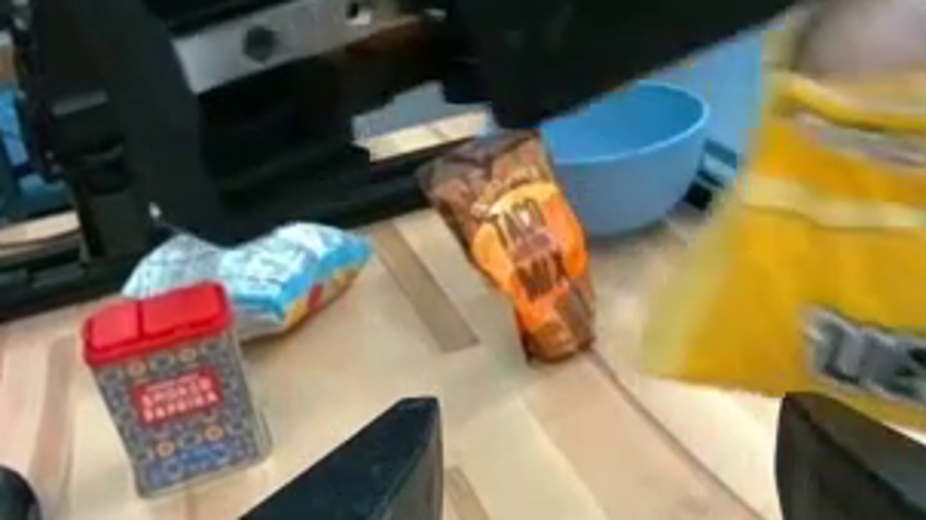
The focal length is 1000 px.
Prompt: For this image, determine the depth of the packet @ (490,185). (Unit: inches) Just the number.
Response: 20.1

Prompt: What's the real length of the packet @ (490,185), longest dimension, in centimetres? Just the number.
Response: 12.1

